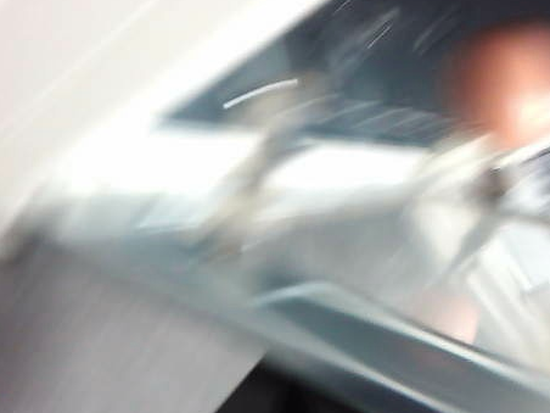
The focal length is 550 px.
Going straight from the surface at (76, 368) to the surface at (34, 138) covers eight centimetres.
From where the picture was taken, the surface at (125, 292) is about twenty-one centimetres away.
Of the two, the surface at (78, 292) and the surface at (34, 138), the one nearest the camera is the surface at (34, 138).
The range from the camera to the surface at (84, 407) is eighteen centimetres.
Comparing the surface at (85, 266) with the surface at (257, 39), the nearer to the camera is the surface at (257, 39).
